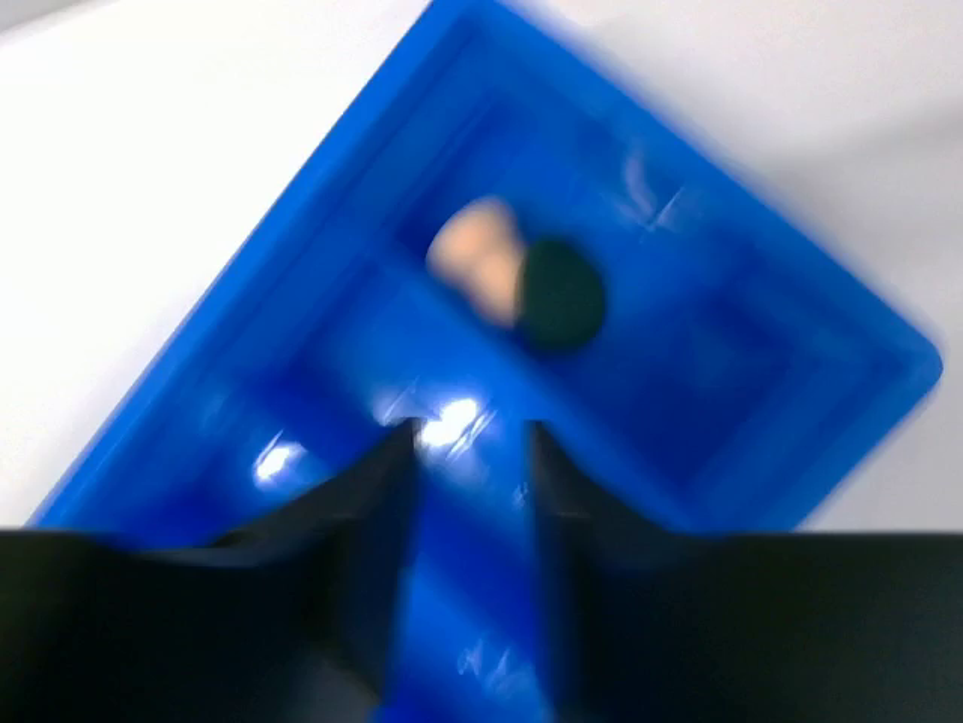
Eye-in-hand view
Q: How far must the end effector move forward until its tips are level with the blue divided tray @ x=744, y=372?
a. 0.08 m
b. 0.13 m
A: a
Q: How far is the blue divided tray laterally from where the fingertips are?
a. left 0.11 m
b. right 0.11 m
A: b
